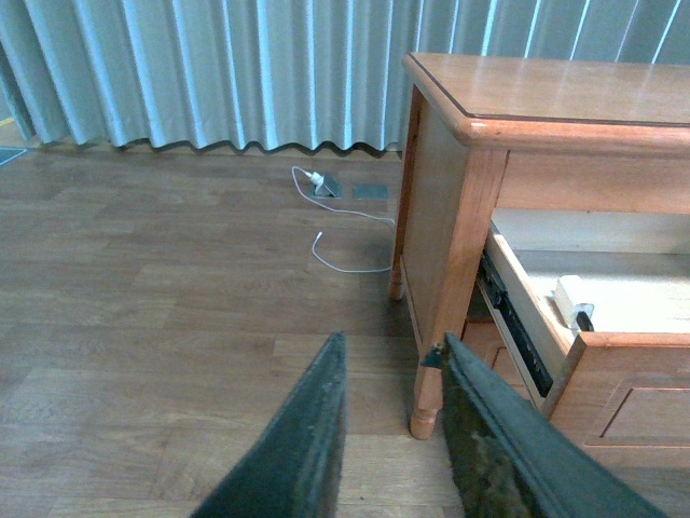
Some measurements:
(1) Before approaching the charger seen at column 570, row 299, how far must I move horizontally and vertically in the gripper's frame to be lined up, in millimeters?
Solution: right: 224 millimeters and down: 182 millimeters
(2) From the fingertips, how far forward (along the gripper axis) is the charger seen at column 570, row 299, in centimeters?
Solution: 28 centimeters
